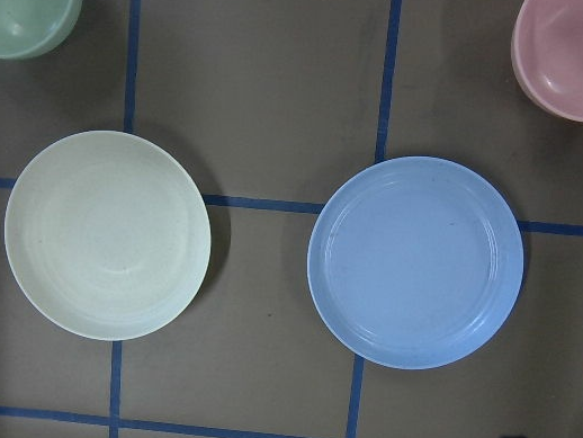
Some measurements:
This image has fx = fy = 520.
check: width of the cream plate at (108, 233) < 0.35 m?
yes
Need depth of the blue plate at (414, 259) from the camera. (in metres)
0.509
